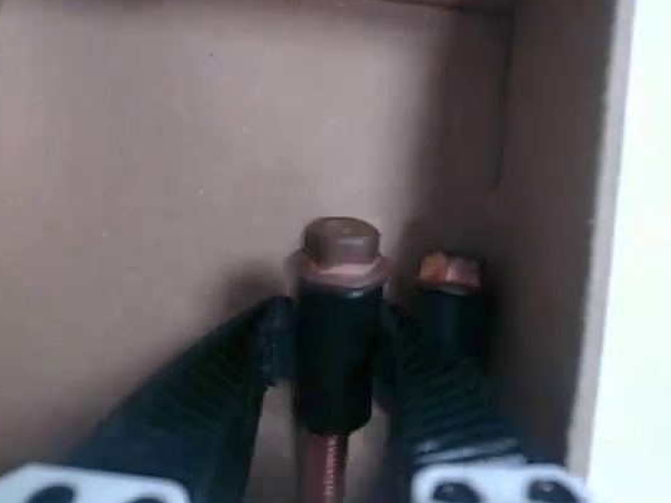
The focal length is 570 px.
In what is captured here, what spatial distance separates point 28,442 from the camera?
15.4 centimetres

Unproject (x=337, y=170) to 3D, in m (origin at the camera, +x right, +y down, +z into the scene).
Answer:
(0.001, -0.023, 0.160)

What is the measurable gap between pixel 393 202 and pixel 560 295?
2.21 inches

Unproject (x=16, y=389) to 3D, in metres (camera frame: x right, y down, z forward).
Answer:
(-0.087, 0.038, 0.155)

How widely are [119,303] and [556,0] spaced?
0.138 m

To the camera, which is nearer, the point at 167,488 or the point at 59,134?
the point at 167,488

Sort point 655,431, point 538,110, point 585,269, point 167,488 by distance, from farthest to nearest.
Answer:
point 655,431 > point 538,110 > point 585,269 > point 167,488

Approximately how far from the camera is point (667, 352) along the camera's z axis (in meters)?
0.163

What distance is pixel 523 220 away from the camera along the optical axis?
5.51 inches

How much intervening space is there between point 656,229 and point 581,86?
0.065m

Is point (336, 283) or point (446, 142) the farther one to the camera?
point (446, 142)

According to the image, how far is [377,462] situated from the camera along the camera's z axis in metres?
0.155

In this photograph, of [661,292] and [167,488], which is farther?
[661,292]

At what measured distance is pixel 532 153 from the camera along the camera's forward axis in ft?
0.457

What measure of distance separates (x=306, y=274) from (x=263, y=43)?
79 mm

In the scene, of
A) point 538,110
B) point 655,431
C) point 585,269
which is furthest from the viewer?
point 655,431

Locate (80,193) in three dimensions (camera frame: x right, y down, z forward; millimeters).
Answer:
(-72, -16, 158)

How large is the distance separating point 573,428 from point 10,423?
0.141 meters

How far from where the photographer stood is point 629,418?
0.532 feet

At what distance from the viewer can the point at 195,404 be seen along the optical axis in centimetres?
9.7

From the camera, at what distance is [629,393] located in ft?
0.533

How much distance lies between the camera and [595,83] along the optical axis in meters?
0.116

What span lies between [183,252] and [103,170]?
0.107ft
